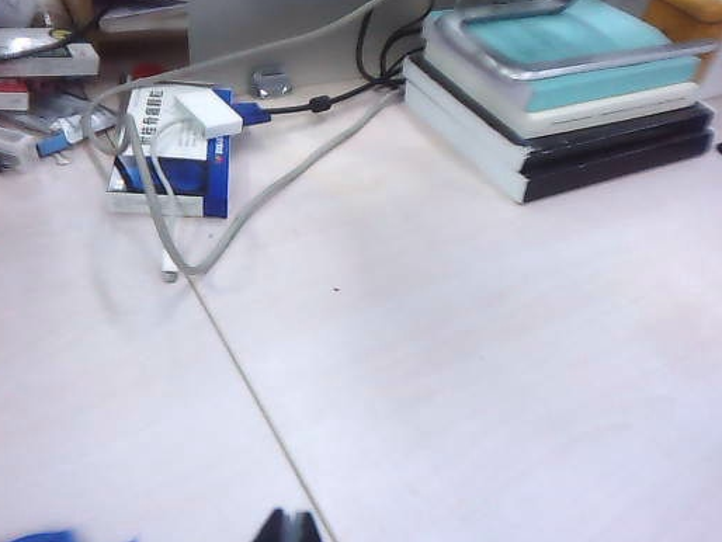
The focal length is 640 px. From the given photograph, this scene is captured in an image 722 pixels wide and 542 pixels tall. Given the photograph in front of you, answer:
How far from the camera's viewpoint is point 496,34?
2.183 feet

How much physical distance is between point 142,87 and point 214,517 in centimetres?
45.4

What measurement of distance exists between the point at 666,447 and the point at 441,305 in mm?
180

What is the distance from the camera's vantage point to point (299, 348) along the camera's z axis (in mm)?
447

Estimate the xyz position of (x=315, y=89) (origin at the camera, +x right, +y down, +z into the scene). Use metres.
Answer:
(-0.053, -0.210, 0.732)

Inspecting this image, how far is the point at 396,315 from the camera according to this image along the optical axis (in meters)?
0.484

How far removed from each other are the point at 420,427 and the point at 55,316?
0.850 feet

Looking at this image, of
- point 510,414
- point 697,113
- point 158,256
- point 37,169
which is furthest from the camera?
point 697,113

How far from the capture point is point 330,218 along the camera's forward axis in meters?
0.563

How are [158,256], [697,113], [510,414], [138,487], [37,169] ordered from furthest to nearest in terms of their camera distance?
[697,113]
[37,169]
[158,256]
[510,414]
[138,487]

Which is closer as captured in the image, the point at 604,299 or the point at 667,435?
the point at 667,435

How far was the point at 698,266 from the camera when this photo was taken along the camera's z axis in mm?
586

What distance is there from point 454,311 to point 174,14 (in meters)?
0.435

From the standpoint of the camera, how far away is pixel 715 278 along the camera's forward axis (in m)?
0.577

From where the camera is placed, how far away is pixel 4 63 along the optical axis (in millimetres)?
578

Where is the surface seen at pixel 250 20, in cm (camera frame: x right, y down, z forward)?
(-11.3, -25.7, 65.1)

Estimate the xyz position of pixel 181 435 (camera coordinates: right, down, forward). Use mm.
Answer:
(-107, 99, 383)

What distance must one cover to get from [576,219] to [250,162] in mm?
318

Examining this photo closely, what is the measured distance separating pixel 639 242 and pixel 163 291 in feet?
1.409

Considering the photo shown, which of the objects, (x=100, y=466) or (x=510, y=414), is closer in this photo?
(x=100, y=466)

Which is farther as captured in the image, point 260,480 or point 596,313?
point 596,313

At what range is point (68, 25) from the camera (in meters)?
0.652

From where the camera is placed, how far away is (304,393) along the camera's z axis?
41.8 cm
